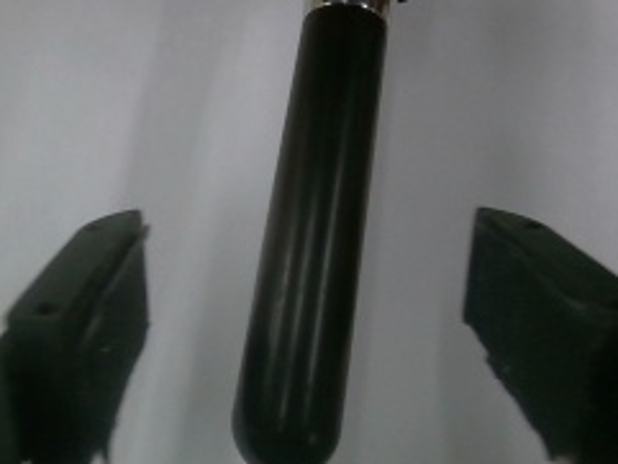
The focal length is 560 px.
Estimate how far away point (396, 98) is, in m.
0.175
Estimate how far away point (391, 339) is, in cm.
15.5
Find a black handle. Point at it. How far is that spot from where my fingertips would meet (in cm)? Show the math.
Where the fingertips would meet: at (302, 250), depth ≈ 11.4 cm
Black handle: at (288, 403), depth ≈ 8.1 cm
Ahead = object depth - fingertip depth = 8.1 - 11.4 = -3.3 cm
Right of the fingertips ≈ -0.5 cm
Down from the fingertips ≈ 2.0 cm
Straight-line distance = √(ahead² + right² + down²) = √((-3.3)² + (-0.5)² + 2.0²) = 3.9 cm
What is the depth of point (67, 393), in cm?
6.5
